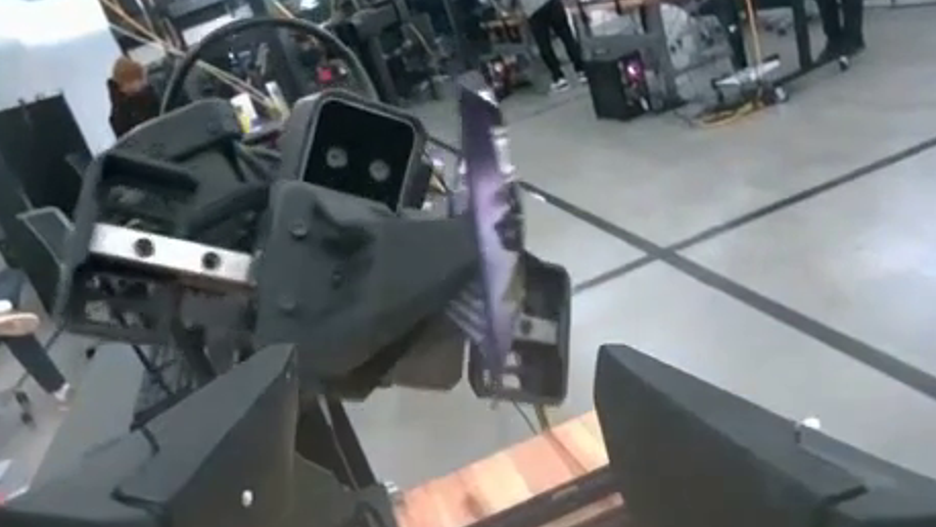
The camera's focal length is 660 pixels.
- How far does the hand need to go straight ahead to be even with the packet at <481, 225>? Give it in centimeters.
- Moving straight along its axis, the tool tip reaches the level of the packet at <481, 225> after 4.4 centimeters.
